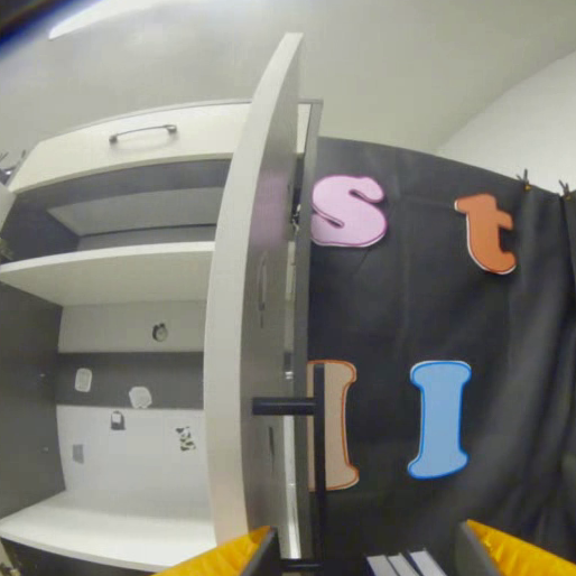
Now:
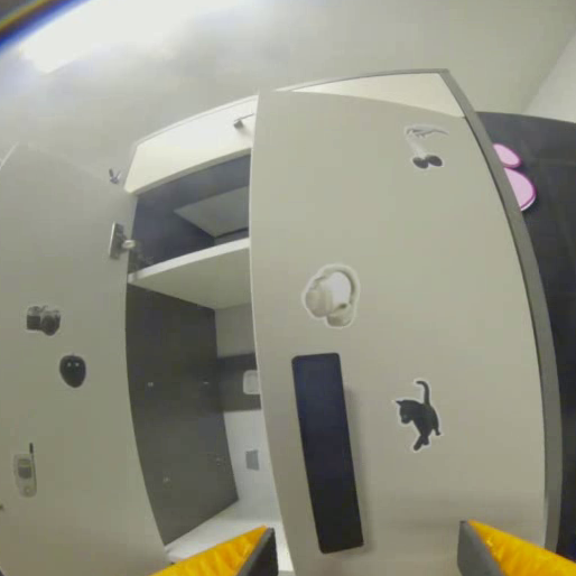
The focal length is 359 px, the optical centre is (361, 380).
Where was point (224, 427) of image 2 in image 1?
[56, 419]
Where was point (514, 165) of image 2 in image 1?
[376, 200]
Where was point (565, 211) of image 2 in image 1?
[412, 251]
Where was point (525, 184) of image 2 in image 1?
[377, 220]
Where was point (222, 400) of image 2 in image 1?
[56, 393]
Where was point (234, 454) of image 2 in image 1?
[63, 445]
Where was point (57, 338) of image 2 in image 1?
out of view
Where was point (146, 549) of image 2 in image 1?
out of view
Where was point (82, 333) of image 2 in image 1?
out of view
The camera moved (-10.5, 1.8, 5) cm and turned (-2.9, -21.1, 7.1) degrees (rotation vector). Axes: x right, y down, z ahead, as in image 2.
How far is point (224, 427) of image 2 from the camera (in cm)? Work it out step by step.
Match in image 1: (56, 419)
Lens distortion: too large to triangulate
Depth by eye ~ 64.0 cm
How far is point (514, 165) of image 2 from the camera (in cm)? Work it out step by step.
Match in image 1: (376, 200)
Lens distortion: too large to triangulate
Depth by eye ~ 60.2 cm
